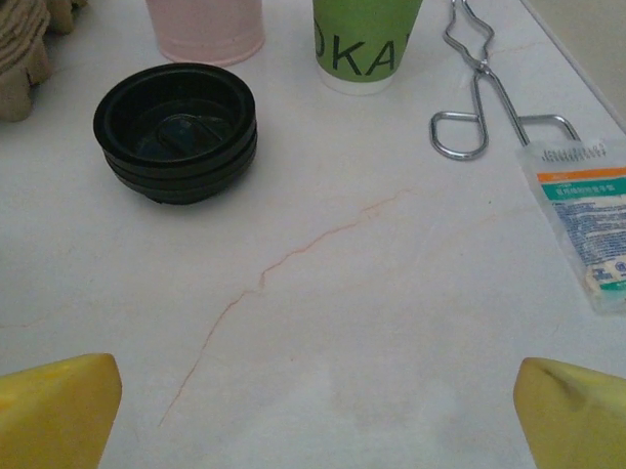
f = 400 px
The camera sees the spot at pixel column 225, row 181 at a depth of twenty-three centimetres.
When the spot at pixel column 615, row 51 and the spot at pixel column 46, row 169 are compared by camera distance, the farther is the spot at pixel column 615, row 51.
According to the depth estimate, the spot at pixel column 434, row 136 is twenty-eight centimetres from the camera.
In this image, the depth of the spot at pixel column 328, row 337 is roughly twenty centimetres.
